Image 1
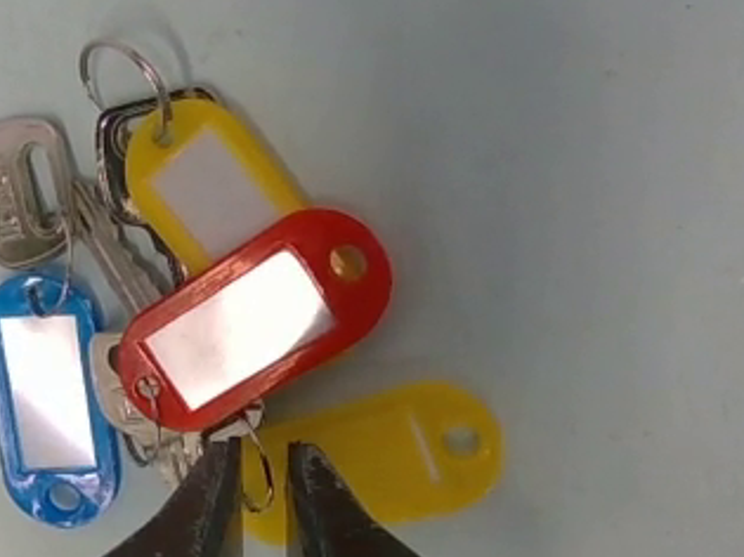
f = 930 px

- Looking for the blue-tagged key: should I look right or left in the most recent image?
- Left
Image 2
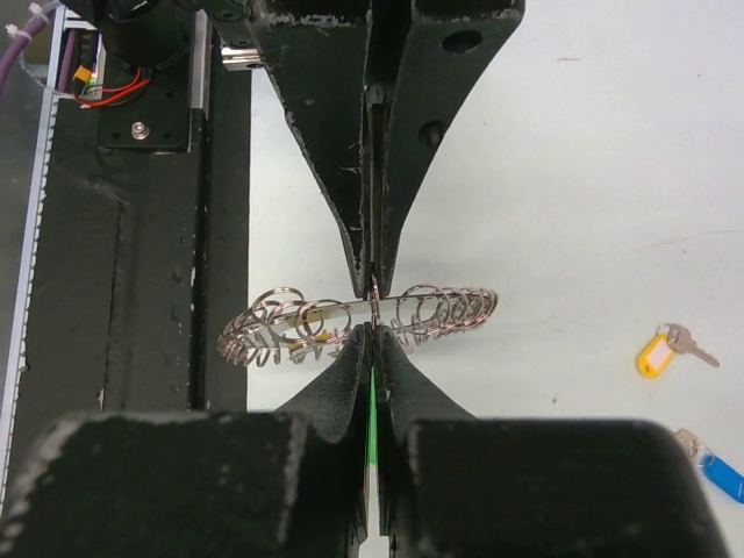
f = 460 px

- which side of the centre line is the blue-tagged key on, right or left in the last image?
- Right
